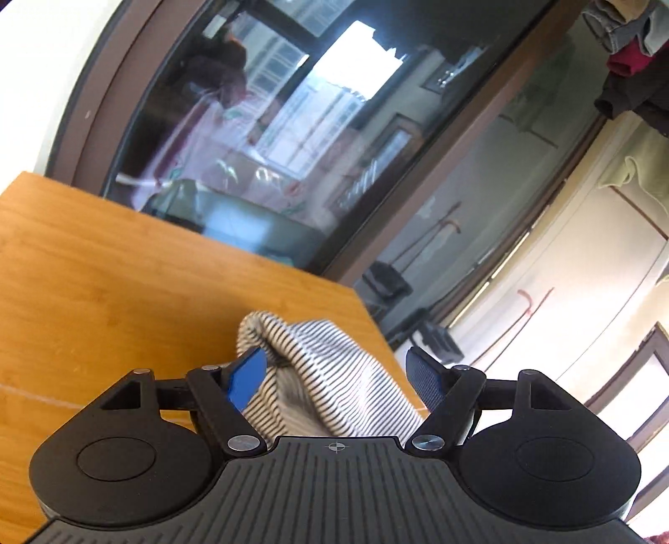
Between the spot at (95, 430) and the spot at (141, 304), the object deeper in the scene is the spot at (141, 304).
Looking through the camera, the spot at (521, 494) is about 41 millimeters away.
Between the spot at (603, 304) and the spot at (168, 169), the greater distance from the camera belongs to the spot at (603, 304).
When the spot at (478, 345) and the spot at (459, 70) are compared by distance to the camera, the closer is the spot at (459, 70).
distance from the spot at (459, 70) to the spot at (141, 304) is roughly 901 millimeters
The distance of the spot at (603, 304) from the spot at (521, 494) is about 1512 millimeters.
